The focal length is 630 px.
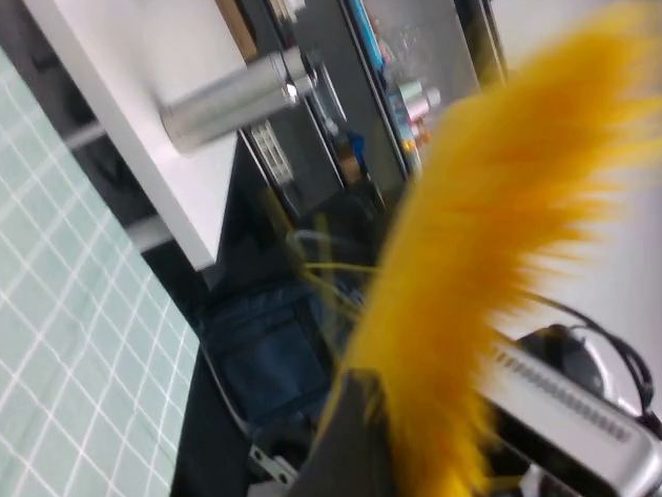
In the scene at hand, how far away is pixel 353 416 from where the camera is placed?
0.09 meters

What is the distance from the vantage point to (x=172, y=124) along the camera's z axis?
31.78 inches

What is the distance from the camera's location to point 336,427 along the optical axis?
9.1 centimetres

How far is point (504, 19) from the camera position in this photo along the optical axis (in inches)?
81.56
